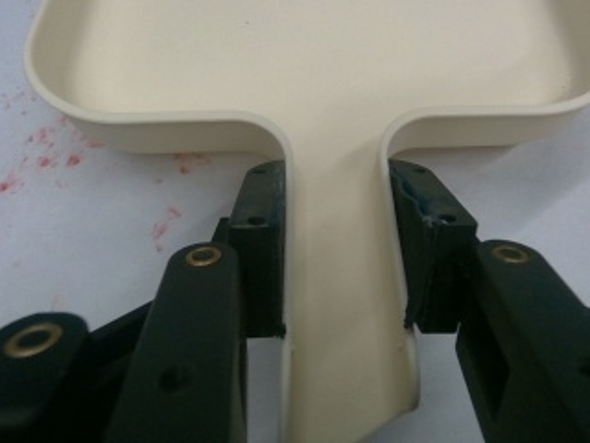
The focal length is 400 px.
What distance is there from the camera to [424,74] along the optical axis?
4.98 inches

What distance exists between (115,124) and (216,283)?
5.8cm

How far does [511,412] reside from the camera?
5.9cm

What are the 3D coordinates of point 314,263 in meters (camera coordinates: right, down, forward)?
(0.005, 0.011, 0.105)

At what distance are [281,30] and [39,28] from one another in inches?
2.82

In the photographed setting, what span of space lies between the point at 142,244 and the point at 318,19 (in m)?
0.097

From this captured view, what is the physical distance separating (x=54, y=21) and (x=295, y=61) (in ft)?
0.239

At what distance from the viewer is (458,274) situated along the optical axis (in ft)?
0.254

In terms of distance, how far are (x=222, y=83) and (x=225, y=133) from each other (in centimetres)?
3.0

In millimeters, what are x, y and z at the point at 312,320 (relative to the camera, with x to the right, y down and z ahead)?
(5, 25, 99)

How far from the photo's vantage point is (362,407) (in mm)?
93

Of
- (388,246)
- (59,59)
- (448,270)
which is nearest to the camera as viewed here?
(448,270)

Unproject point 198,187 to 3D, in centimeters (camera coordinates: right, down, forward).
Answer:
(-3.2, -1.1, 13.4)

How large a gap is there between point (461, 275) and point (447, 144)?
5.4 centimetres

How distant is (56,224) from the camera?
5.23 inches

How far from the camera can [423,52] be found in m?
0.130

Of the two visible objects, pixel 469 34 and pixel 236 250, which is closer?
pixel 236 250

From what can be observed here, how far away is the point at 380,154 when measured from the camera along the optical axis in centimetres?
10.3

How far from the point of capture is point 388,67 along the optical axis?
5.07 inches

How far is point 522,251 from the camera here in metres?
0.072

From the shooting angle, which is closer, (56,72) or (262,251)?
(262,251)

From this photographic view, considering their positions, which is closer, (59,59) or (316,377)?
(316,377)

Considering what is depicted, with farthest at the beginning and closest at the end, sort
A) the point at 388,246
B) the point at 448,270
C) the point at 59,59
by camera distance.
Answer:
1. the point at 59,59
2. the point at 388,246
3. the point at 448,270
